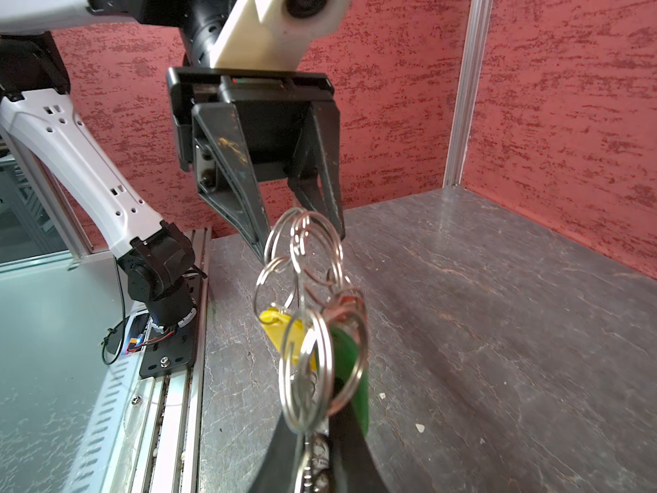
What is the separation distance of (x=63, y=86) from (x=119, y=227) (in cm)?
18.1

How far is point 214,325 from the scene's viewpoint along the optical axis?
0.44m

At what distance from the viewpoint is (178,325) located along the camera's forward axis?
0.42 meters

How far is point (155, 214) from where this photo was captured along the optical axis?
0.38m

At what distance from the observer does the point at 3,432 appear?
0.31m

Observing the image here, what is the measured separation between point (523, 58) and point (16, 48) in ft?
2.80

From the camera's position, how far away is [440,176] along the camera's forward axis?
2.890ft

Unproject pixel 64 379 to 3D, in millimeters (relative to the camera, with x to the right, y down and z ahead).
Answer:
(-369, 174, 368)

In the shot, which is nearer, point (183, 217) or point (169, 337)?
point (169, 337)

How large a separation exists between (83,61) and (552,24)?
0.90 m

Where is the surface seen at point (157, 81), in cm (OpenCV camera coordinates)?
(-35.2, -31.7, 54.1)

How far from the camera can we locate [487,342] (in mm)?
394

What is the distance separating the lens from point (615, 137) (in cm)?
50.5

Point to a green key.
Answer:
(349,366)

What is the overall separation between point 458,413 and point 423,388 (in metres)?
0.04

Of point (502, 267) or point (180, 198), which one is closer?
point (502, 267)

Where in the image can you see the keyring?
[307, 256]

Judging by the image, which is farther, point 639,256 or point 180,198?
point 180,198

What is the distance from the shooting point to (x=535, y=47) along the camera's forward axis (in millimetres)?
589
